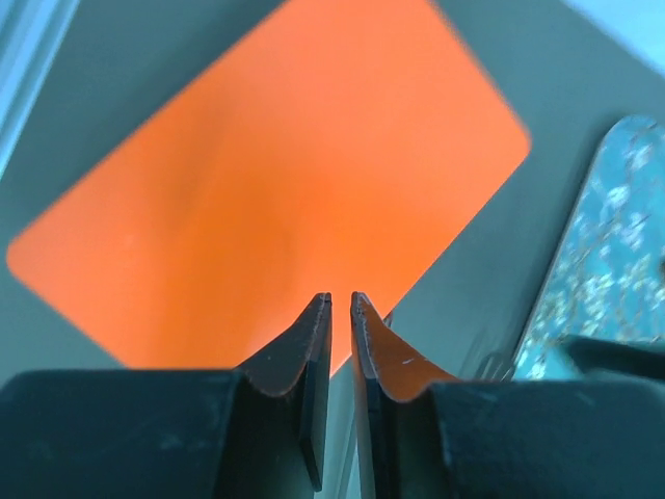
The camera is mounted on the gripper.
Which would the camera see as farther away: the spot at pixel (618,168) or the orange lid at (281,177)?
That would be the spot at pixel (618,168).
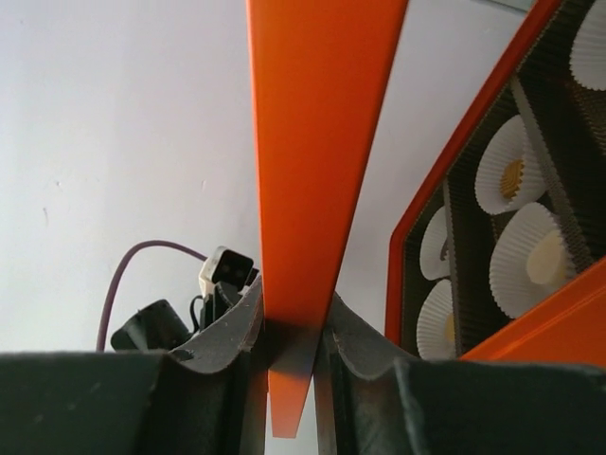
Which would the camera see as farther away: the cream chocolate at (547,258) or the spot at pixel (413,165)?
That would be the spot at pixel (413,165).
